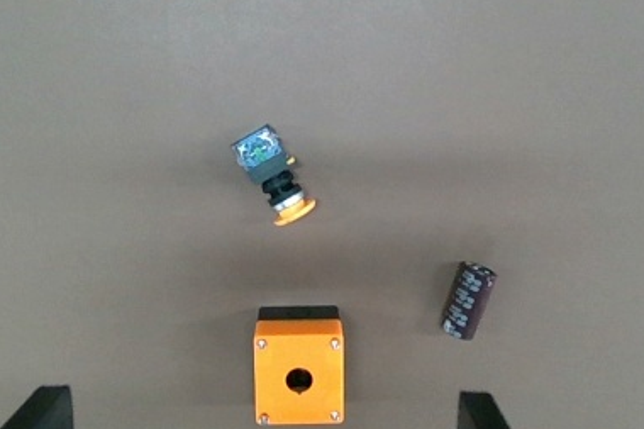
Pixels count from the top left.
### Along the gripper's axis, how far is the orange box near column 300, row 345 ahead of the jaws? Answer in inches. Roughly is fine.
About 14 in

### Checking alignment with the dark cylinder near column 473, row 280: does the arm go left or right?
Right

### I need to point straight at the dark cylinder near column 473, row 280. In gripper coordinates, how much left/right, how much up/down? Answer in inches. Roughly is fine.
6 in to the right and 3 in down

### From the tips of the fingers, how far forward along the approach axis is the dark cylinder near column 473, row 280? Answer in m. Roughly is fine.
About 0.39 m

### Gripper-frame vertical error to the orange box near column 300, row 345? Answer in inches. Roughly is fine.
5 in down

